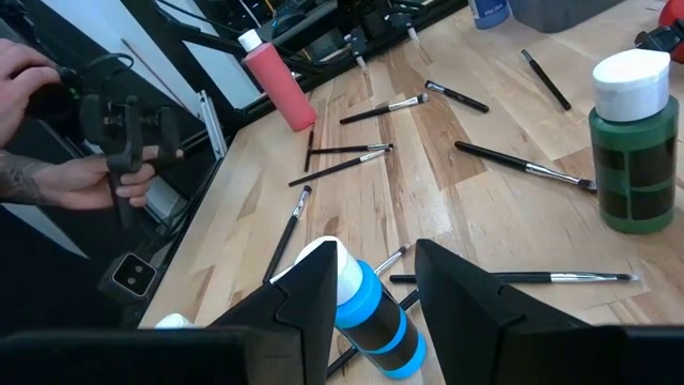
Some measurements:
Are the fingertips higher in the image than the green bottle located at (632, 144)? No.
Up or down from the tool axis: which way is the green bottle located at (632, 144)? Go up.
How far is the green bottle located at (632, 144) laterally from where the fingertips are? Close to 12.3 cm right.
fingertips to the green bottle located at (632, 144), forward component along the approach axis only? That'd be 6.4 cm.
